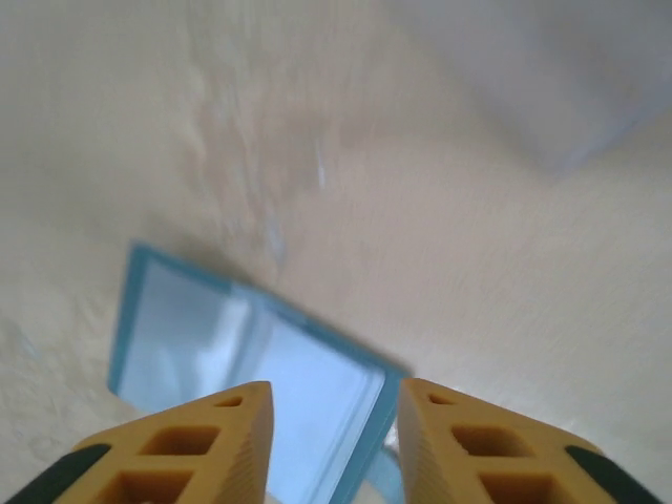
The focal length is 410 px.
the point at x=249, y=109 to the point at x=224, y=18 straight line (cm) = 5
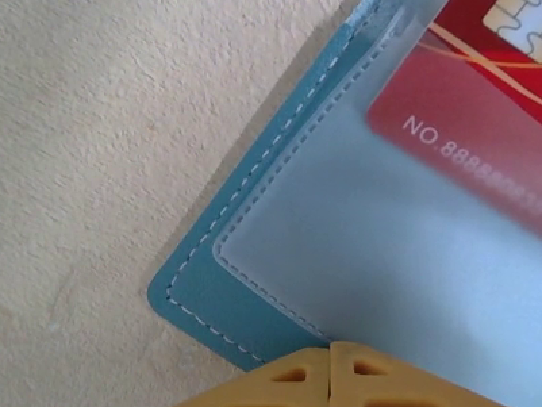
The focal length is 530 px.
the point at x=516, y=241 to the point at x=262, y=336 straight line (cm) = 5
